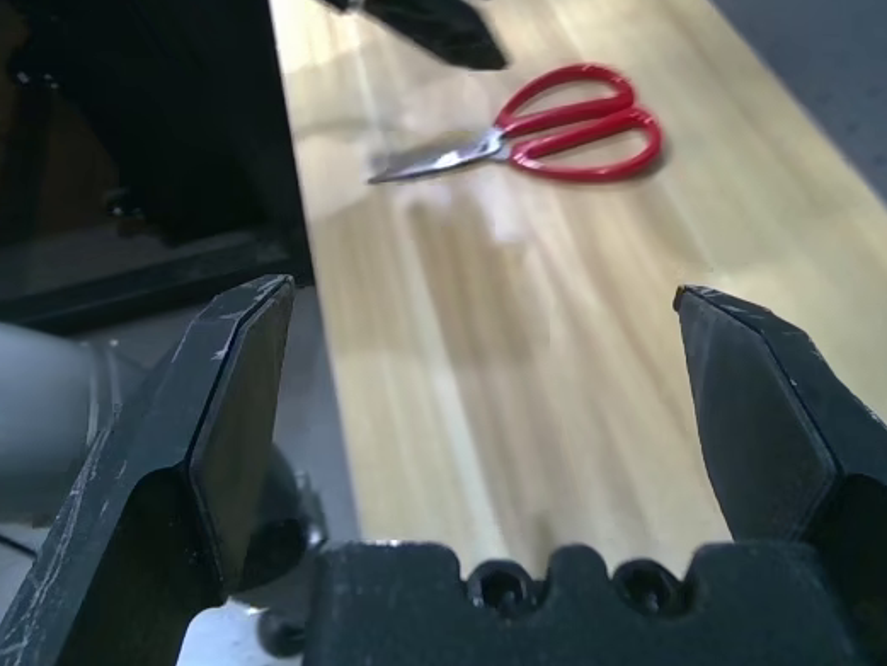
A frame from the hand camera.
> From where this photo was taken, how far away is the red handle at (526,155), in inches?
about 15.0 inches
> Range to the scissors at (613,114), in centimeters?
about 39.2 centimeters
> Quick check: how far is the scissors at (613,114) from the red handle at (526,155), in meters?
about 0.060 meters
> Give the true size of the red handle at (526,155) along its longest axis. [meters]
about 0.078 meters
